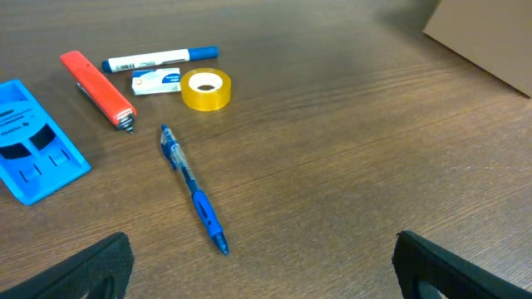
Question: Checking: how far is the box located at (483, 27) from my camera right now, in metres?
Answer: 0.392 m

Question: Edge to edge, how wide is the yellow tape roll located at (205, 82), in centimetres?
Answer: 5.3 cm

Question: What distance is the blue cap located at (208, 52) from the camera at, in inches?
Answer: 13.8 in

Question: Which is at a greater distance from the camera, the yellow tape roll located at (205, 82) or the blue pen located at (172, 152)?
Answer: The yellow tape roll

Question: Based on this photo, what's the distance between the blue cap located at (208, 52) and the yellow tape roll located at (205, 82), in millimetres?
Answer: 64 mm

